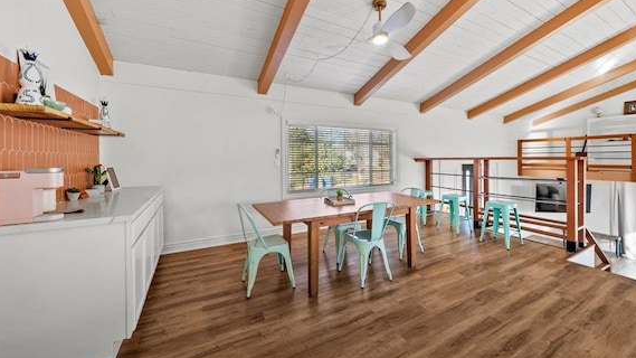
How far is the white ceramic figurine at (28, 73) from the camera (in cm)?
162.6
